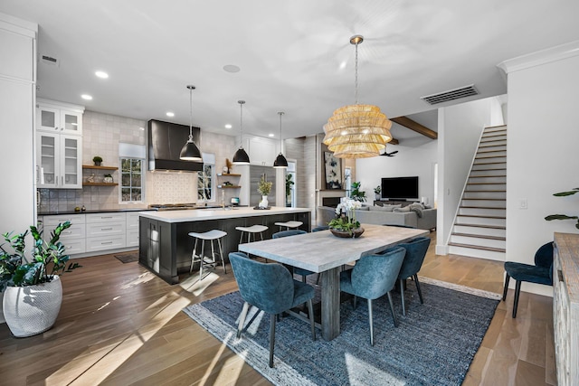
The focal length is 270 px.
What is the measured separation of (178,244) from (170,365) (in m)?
2.12

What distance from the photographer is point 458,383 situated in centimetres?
175

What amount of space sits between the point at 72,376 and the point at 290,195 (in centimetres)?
845

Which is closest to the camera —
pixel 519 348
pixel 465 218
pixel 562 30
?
pixel 519 348

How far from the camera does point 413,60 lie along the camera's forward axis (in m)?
3.20

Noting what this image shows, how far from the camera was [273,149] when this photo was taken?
786 centimetres

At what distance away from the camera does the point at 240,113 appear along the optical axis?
540 centimetres

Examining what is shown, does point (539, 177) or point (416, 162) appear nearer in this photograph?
point (539, 177)

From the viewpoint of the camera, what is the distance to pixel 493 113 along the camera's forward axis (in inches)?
358

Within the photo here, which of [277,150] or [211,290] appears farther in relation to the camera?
[277,150]

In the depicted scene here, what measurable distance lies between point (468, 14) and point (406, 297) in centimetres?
289

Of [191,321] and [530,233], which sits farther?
[530,233]

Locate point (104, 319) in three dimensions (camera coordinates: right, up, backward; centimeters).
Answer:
(-177, -121, -261)

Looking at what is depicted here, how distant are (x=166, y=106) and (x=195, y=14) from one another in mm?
2897

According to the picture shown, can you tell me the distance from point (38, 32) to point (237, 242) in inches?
138

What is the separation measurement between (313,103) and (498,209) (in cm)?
437

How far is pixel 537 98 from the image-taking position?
10.7 ft

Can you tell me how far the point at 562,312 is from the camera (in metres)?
1.41

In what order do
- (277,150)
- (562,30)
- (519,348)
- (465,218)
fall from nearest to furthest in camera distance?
(519,348) < (562,30) < (465,218) < (277,150)

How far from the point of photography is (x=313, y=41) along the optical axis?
2.81 metres

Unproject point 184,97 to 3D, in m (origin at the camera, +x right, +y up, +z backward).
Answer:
(-1.73, 1.57, -4.46)

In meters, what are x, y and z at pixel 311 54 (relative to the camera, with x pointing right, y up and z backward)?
(0.25, 1.56, -3.08)

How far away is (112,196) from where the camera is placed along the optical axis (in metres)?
5.63
